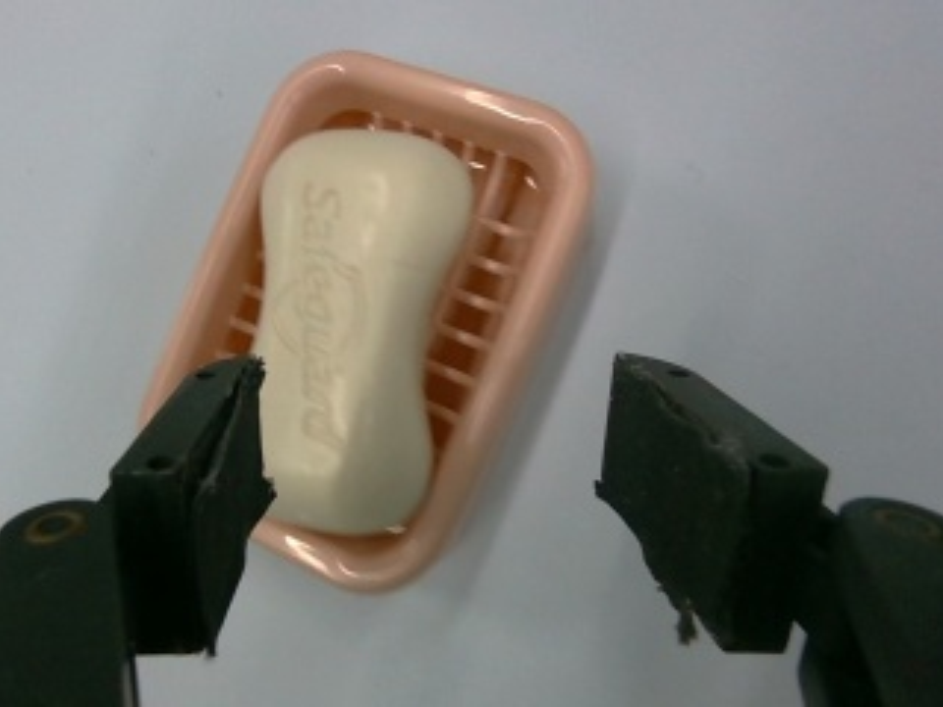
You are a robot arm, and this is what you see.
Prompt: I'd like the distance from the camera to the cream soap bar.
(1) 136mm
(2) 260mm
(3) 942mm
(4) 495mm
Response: (1) 136mm

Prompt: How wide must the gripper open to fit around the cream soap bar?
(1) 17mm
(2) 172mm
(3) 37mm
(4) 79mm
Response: (3) 37mm

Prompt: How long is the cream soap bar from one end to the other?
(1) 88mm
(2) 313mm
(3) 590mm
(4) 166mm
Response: (1) 88mm

